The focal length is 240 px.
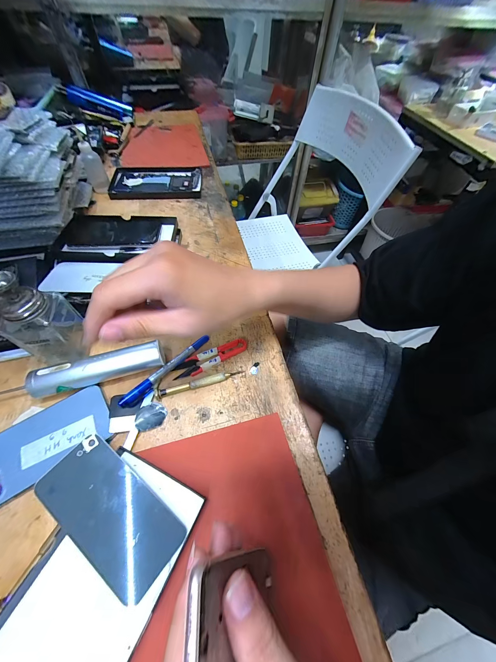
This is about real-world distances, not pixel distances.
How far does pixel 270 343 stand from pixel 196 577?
25.6cm

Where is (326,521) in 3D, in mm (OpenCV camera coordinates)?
(77, 186, 239)

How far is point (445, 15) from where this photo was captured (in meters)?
0.749

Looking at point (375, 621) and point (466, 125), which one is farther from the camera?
point (466, 125)

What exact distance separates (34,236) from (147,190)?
0.240 meters

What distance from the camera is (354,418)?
0.464 m

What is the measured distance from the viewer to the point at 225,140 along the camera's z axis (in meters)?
0.974

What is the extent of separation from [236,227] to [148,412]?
37.0cm

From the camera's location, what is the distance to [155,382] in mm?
295

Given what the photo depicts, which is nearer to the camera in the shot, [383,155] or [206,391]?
[206,391]

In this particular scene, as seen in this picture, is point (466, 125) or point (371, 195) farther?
point (466, 125)

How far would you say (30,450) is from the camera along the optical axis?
252 mm

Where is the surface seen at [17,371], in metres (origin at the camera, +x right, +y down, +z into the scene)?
(-0.289, 0.050, 0.308)

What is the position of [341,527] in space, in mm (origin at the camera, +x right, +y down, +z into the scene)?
(91, 190, 237)

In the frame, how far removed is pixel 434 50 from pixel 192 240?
142.4cm

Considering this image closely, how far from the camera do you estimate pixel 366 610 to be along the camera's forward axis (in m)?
0.209

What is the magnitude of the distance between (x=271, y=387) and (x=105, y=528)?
20.6 cm

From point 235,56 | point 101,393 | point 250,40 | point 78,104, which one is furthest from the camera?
point 235,56

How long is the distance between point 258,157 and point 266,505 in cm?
125.5

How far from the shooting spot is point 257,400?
0.987ft

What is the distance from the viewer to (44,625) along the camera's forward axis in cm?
19.0

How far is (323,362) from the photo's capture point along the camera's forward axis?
43.2 cm

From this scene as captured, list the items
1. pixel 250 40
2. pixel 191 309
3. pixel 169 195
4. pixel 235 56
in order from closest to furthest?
pixel 191 309
pixel 169 195
pixel 250 40
pixel 235 56
